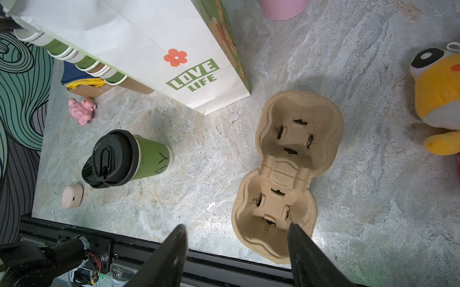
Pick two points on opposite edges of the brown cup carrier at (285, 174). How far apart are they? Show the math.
Real size ≈ 21.2 cm
Endpoints: (261, 255), (311, 93)
Apparent size = √((311 − 261)² + (255 − 93)²) = 170 px
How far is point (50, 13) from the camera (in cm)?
11.6
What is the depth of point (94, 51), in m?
0.151
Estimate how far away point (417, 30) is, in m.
0.253
